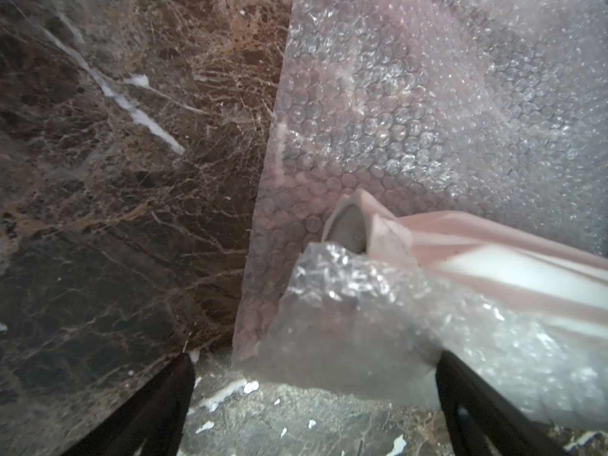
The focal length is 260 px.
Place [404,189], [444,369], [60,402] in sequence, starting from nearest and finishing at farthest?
[444,369]
[60,402]
[404,189]

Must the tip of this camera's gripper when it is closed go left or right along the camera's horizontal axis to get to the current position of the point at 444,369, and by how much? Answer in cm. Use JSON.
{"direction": "right", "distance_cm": 4.6}

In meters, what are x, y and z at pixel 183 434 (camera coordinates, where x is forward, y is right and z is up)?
(0.134, -0.060, -0.098)

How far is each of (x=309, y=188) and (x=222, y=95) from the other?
0.231 feet

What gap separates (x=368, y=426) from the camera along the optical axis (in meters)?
0.16

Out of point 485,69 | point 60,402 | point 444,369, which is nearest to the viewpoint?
point 444,369

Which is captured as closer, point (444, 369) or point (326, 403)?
point (444, 369)

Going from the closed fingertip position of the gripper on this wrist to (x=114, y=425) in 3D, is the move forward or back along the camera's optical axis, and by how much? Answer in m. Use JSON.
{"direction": "back", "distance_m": 0.029}

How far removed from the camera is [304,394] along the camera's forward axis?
0.485ft

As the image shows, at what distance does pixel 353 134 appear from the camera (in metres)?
0.16

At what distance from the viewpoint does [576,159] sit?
0.21 metres

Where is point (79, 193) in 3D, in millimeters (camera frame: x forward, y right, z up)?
(129, -110, 16)

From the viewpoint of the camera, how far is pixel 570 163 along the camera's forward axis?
0.21m

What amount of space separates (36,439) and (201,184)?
12.9 centimetres

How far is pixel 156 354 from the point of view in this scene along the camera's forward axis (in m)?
0.13

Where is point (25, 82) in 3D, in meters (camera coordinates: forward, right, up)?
(0.126, -0.134, 0.066)

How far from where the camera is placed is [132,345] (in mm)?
131

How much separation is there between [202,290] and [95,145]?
87 millimetres

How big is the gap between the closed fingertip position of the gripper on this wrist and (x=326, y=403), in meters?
0.07

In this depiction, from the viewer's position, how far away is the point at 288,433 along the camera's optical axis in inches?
5.70

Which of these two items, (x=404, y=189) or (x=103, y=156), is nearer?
(x=103, y=156)

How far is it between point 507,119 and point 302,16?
0.568 feet

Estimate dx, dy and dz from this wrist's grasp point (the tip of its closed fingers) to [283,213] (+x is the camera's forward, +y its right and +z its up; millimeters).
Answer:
(55, -16, 56)

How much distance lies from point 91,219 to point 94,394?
0.255 feet

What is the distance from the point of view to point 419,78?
6.95 inches

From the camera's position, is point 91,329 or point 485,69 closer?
point 91,329

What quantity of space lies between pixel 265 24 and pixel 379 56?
0.08 meters
